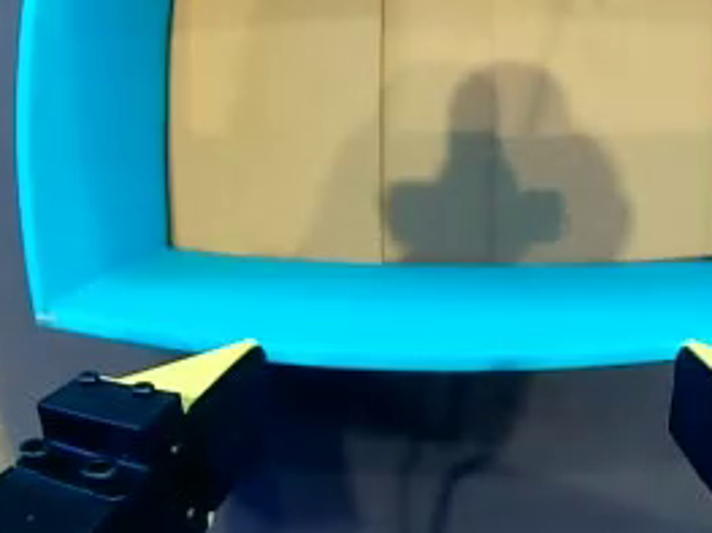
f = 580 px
<question>What's the length of the vector from pixel (648, 166) to pixel (618, 374)? (in meters) Return JSON.</question>
<answer>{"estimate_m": 0.138}</answer>
<question>distance from camera to pixel (615, 472)? (in meters) Return JSON.</question>
<answer>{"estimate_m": 0.360}</answer>
<question>Please tell me the depth of pixel (1, 261) as seen from the camera. (in meters) Return JSON.</question>
<answer>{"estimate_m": 0.425}</answer>
<question>Check whether the distance from the camera to pixel (618, 374) is below 0.49 m. Return JSON.</question>
<answer>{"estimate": true}</answer>
<question>How far into the scene is pixel (648, 166), counting from the camera? (in meters) Return JSON.</question>
<answer>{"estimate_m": 0.305}</answer>
<question>which one closer to camera, pixel (253, 131) or pixel (90, 255)? Return JSON.</question>
<answer>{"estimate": "pixel (90, 255)"}</answer>
<question>Can you measure pixel (253, 131) to pixel (615, 472)? (in meters) Return JSON.</question>
<answer>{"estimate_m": 0.335}</answer>
